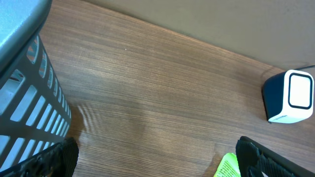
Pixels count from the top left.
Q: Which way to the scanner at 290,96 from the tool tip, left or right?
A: Pretty sure it's right.
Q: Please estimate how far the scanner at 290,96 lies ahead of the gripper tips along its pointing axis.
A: Approximately 25.7 cm.
